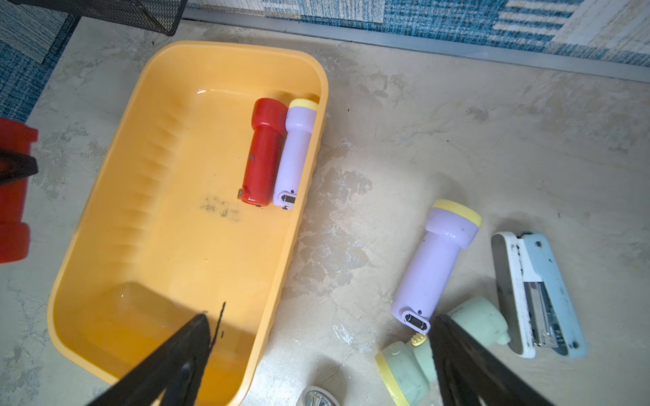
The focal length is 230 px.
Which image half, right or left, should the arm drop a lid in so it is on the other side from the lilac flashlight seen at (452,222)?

Left.

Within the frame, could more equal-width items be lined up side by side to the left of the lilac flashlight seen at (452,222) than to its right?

Yes.

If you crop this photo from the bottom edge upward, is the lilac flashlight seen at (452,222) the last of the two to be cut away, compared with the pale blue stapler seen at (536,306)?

Yes.

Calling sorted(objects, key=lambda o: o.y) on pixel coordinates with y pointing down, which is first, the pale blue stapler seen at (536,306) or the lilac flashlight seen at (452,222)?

The lilac flashlight.

